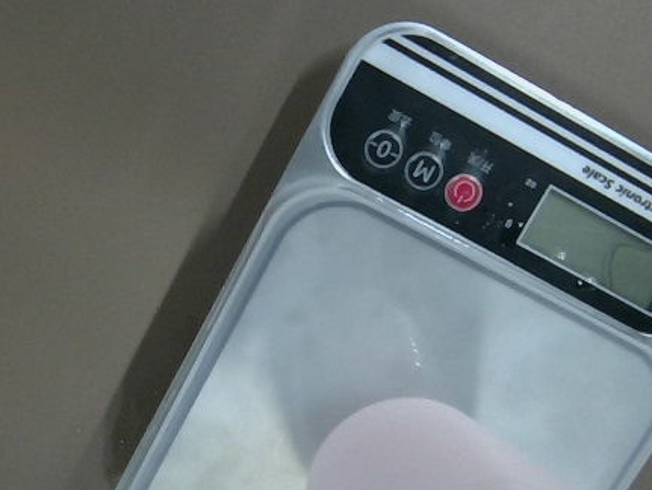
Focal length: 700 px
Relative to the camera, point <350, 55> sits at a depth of 21.3 centimeters.
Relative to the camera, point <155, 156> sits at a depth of 23.2 centimeters.
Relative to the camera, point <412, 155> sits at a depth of 22.0 centimeters.
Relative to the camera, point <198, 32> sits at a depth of 22.6 centimeters.
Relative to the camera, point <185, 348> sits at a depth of 24.7 centimeters.
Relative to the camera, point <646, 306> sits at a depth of 24.1 centimeters.
